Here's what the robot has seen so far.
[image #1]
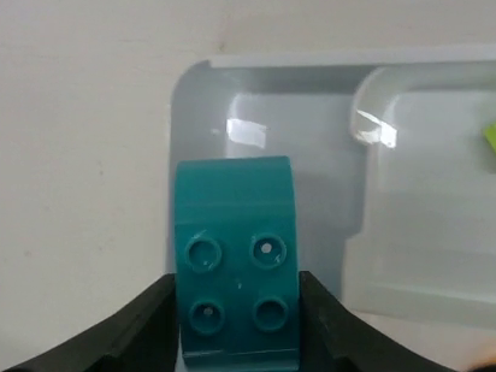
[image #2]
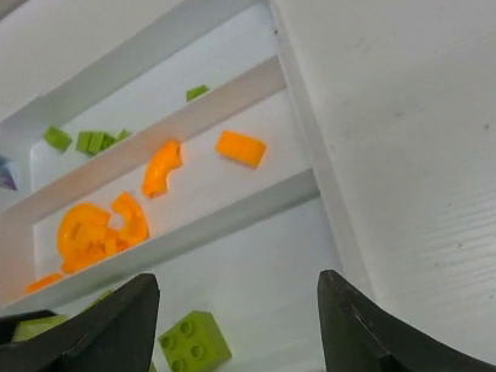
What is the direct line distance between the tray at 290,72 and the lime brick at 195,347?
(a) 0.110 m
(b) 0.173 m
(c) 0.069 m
b
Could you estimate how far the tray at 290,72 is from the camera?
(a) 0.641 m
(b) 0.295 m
b
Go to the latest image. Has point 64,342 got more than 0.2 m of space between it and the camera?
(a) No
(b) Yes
a
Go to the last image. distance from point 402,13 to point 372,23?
0.019 m
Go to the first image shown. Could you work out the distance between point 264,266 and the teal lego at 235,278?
0.008 m
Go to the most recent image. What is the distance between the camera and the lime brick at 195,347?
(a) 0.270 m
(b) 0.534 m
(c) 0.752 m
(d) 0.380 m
a
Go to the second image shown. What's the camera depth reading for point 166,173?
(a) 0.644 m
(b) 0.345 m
b
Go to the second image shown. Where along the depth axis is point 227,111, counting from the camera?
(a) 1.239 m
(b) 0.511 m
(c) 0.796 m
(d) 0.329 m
d
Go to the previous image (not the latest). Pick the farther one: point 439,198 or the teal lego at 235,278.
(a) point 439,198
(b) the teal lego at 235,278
a
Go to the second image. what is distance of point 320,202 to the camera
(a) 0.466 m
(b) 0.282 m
b
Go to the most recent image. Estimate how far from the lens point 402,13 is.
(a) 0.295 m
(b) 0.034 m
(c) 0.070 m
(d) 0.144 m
a
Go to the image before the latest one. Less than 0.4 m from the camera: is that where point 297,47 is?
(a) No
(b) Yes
b
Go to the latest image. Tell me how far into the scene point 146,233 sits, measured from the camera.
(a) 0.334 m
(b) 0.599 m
a
